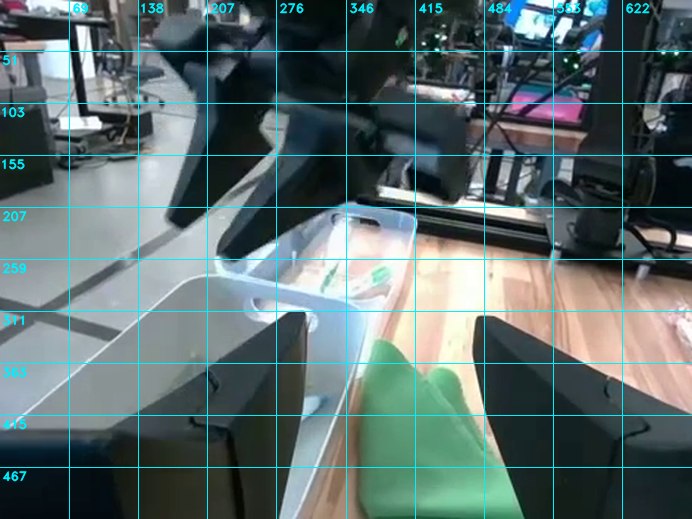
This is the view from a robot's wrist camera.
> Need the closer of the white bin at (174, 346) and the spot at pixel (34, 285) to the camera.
white bin at (174, 346)
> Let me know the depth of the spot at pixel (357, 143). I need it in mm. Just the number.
200
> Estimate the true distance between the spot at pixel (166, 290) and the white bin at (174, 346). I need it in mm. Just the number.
1969
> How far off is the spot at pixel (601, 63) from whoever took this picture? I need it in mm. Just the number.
511
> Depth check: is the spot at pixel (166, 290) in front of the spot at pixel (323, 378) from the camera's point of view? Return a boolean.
False
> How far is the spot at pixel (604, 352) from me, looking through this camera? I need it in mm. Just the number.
446
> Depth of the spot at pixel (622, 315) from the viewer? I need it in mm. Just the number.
506
